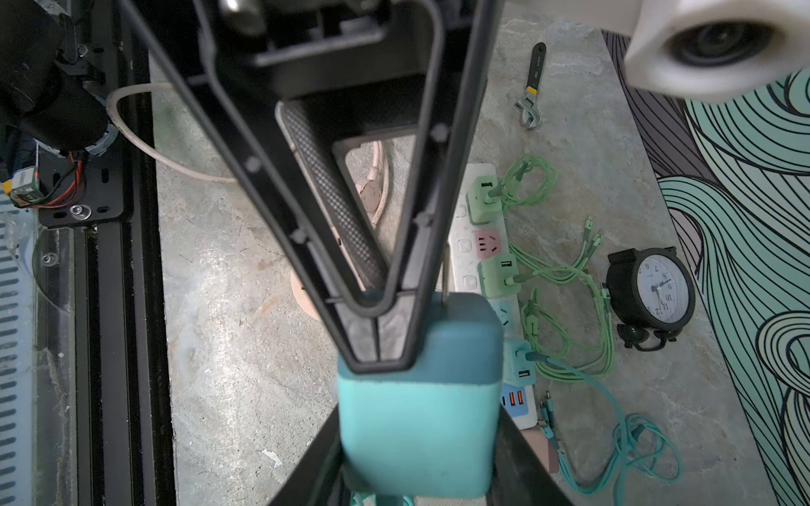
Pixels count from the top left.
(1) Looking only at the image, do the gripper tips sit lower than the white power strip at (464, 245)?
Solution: yes
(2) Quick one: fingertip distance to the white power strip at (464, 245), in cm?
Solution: 26.5 cm
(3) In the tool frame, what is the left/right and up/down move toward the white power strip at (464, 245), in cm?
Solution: right: 6.2 cm / down: 6.5 cm
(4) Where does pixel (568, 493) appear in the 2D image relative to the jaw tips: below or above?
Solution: below
